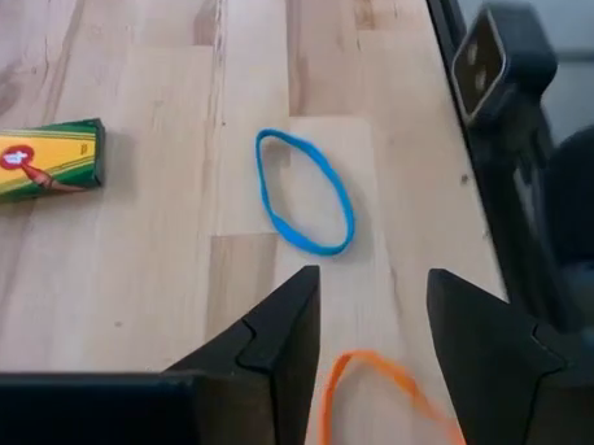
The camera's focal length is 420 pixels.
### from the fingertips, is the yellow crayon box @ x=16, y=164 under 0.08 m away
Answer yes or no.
No

